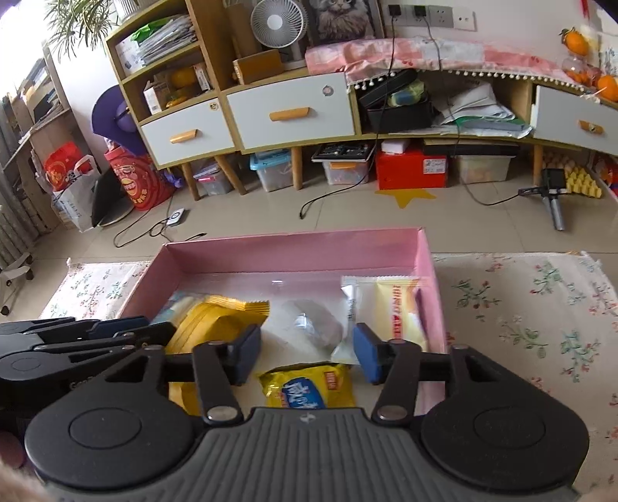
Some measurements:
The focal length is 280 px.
how much behind pixel (325, 291) is pixel (75, 178)
Tell me briefly.

33.3 in behind.

how much behind pixel (139, 297) is pixel (270, 184)
Tell me briefly.

30.8 in behind.

how much behind pixel (260, 386) is pixel (418, 39)
Tell me briefly.

15.7 in behind.

Tell me the distance from the viewpoint to pixel (99, 353). Tell me briefly.

4.4 in from the camera.

So how far is pixel (260, 386) from pixel (99, 353)? Answer in a sentence.

They're about 4.6 in apart.

